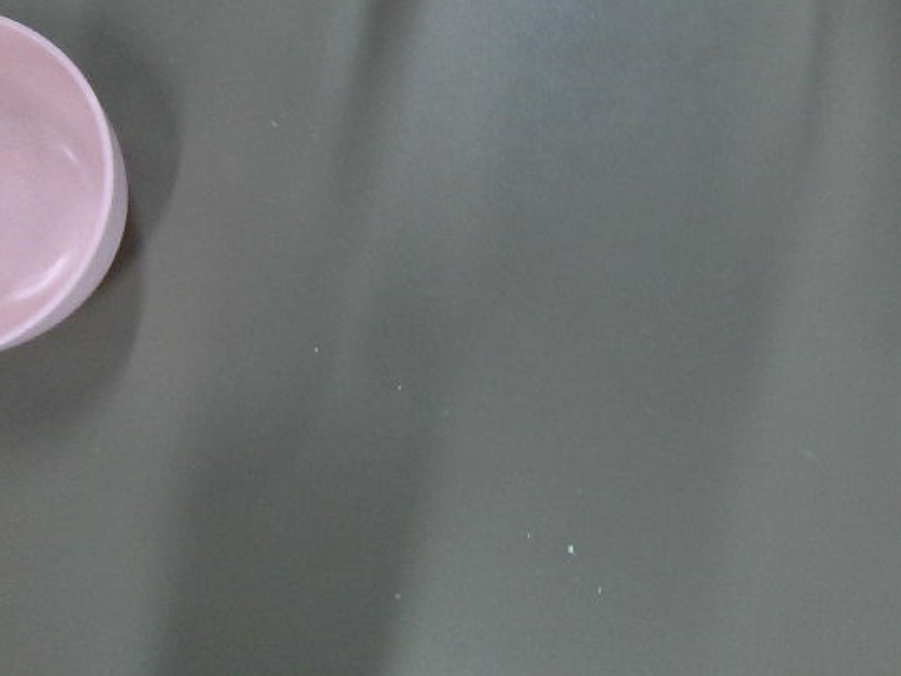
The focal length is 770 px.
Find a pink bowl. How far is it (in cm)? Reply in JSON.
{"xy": [30, 170], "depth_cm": 33.8}
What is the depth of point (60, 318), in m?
0.310
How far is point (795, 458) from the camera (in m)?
0.329
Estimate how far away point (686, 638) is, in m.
0.319
